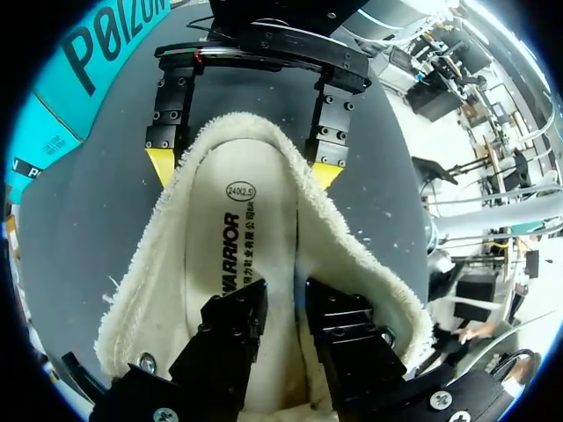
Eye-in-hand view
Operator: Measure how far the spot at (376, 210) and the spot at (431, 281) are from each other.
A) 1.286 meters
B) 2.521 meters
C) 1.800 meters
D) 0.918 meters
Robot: D)
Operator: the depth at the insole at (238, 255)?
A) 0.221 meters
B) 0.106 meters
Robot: B)
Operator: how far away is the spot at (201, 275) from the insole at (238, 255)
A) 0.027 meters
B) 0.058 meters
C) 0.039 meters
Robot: A)
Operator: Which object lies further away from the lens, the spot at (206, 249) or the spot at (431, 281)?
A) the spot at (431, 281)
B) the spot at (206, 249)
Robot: A)
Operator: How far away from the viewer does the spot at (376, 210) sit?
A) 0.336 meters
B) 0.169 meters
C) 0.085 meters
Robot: B)
